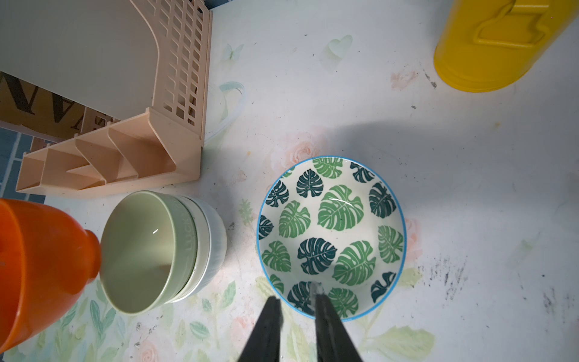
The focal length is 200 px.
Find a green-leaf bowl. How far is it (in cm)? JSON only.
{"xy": [332, 228], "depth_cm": 21.5}
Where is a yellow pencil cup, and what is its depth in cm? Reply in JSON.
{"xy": [497, 35], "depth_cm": 16.7}
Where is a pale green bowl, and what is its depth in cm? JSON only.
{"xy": [149, 234], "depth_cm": 25.8}
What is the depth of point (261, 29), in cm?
36.0
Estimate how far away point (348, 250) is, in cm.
20.5
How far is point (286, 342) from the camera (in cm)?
24.3
